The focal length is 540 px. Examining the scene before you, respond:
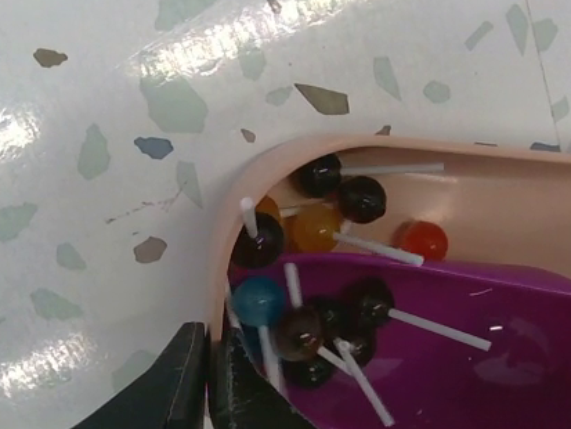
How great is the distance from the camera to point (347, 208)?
0.526 ft

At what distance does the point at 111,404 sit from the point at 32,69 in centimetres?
10.5

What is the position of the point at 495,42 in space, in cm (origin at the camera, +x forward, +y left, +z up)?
(18.0, -6.7, 5.5)

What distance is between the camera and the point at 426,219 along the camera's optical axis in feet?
0.575

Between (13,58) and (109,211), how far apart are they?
5.0cm

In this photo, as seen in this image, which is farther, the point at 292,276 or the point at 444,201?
the point at 444,201

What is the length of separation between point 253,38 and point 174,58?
24 mm

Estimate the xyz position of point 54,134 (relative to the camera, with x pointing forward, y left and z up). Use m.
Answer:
(0.153, 0.067, 0.023)

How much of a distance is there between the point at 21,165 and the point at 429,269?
0.119m

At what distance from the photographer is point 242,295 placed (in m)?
0.141

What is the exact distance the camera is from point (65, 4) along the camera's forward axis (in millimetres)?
148

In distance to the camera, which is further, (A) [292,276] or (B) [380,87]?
(B) [380,87]

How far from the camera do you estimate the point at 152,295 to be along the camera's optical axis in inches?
6.59

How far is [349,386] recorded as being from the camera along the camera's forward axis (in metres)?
0.158

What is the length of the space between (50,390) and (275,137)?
0.355ft

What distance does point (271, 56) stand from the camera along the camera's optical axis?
0.537 ft

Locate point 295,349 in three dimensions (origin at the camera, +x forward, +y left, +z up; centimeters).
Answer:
(13.9, -0.2, -3.5)

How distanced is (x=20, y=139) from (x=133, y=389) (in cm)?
9.3

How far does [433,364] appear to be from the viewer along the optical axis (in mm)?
165

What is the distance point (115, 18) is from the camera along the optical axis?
0.497ft

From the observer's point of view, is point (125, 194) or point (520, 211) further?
point (520, 211)
